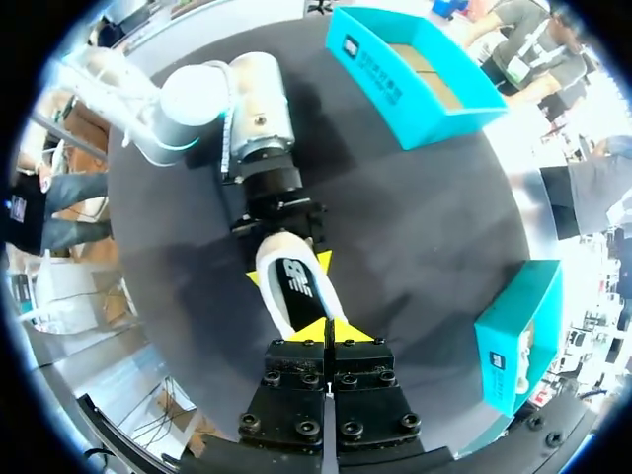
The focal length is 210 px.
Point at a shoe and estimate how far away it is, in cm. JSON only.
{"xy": [297, 290], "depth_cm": 28.7}
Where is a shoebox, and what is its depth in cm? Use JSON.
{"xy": [433, 96], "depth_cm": 22.6}
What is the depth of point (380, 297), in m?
0.34
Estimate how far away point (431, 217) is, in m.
0.37
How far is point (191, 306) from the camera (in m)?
0.29
